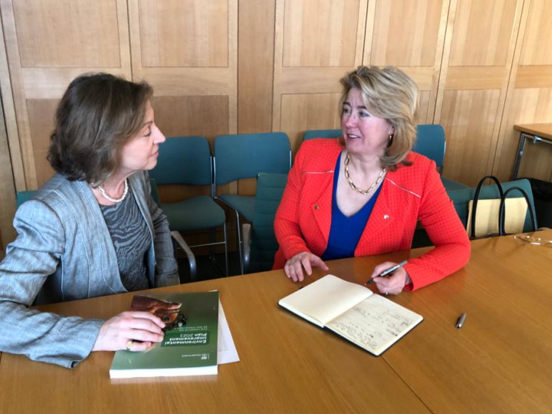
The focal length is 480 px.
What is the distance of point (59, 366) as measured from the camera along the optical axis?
3.54 ft

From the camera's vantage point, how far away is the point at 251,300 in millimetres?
1390

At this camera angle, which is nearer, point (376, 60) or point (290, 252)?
point (290, 252)

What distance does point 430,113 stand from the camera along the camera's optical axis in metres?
3.95

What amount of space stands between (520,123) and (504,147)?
0.25m

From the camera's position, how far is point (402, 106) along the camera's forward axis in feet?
5.59

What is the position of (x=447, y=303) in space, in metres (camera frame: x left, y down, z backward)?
(-0.51, 0.29, -1.44)

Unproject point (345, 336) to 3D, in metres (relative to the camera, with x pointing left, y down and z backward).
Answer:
(-0.18, 0.33, -1.23)

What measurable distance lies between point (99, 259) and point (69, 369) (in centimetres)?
42

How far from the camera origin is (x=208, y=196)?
3302 millimetres

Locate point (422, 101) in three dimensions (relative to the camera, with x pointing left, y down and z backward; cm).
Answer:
(-118, -85, -387)

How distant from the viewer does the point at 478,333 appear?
1.30 metres

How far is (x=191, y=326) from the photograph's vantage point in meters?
1.22

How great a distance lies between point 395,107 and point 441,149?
2.30 meters

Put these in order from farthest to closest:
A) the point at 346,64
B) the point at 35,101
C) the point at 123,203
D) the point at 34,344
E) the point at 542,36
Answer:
the point at 542,36
the point at 346,64
the point at 35,101
the point at 123,203
the point at 34,344

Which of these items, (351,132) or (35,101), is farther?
(35,101)

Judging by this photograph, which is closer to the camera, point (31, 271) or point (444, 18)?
point (31, 271)

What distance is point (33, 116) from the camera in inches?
112

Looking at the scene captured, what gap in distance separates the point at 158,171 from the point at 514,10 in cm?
316

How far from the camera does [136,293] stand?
138cm

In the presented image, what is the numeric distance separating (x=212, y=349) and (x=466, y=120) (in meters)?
3.63

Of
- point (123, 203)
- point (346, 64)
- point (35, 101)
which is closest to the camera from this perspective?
point (123, 203)

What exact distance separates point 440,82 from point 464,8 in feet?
1.87
